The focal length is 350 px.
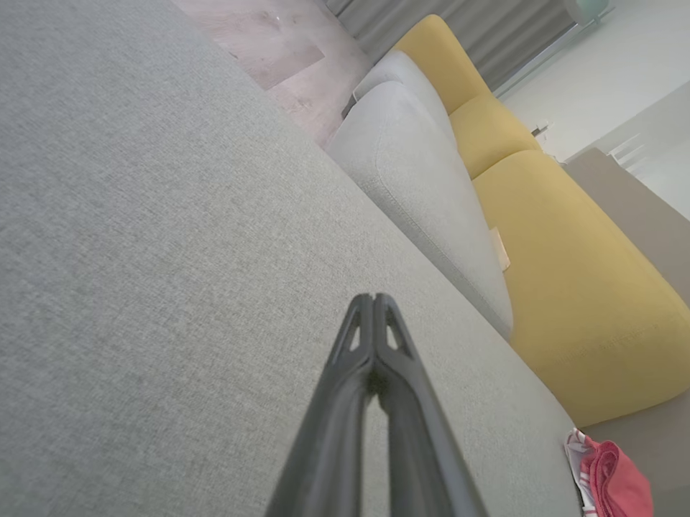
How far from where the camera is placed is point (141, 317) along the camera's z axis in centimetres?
15.8

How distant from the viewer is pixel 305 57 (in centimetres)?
185.7

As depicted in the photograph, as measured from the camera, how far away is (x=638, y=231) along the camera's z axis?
1162mm

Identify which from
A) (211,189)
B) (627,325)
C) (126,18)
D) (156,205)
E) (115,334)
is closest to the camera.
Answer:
(115,334)

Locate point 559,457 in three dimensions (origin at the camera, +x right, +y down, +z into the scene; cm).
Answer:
(28.6, 26.6, 43.1)

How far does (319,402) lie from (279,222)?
0.21 metres

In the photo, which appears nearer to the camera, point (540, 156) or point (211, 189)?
point (211, 189)

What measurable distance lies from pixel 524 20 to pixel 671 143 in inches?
81.72

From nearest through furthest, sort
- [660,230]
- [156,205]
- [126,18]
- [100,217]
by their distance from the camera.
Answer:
1. [100,217]
2. [156,205]
3. [126,18]
4. [660,230]

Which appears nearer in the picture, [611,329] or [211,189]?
[211,189]

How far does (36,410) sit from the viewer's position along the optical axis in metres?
0.12

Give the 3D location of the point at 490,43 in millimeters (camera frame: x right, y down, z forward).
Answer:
(1325, -1968, 3146)

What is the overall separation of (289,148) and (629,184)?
1.58 metres

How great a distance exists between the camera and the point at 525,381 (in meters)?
0.49

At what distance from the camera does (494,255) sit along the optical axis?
966 millimetres

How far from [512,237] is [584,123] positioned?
48.77 inches

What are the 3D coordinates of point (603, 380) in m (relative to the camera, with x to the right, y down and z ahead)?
(0.590, 0.279, 0.739)

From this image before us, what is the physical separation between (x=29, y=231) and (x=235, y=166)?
0.14 metres

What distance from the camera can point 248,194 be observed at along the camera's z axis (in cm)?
25.2

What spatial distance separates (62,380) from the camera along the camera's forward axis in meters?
0.13

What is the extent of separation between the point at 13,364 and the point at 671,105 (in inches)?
90.69

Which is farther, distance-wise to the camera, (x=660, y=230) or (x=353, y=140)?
(x=660, y=230)

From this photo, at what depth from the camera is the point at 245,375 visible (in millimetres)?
178
